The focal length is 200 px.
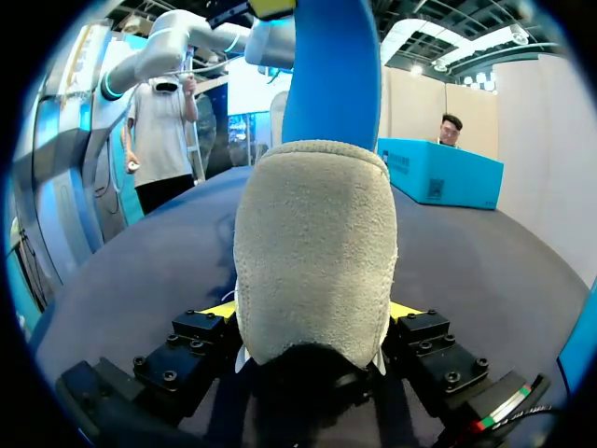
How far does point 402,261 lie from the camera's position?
0.205 metres

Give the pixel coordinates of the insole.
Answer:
[331, 76]

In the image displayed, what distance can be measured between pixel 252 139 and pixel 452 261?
7.382 feet

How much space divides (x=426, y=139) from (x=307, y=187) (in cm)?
253.8

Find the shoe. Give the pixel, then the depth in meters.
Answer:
(312, 243), 0.057 meters

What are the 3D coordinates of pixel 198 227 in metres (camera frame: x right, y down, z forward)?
(-0.188, -0.004, 0.288)

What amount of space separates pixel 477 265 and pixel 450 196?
0.254 meters

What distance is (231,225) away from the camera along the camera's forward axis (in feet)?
0.972

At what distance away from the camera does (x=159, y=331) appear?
0.110 meters

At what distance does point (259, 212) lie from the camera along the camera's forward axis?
61mm

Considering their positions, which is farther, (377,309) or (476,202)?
(476,202)

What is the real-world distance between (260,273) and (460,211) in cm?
46.9

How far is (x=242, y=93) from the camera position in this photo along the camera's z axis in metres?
1.479

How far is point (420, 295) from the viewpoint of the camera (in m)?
0.156

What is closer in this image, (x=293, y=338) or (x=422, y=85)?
(x=293, y=338)

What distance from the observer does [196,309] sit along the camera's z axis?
0.458ft

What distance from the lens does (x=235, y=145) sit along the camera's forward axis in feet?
6.543

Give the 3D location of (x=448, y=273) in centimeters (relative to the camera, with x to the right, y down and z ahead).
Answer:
(15.4, 5.0, 17.8)

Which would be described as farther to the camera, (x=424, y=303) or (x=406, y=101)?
(x=406, y=101)
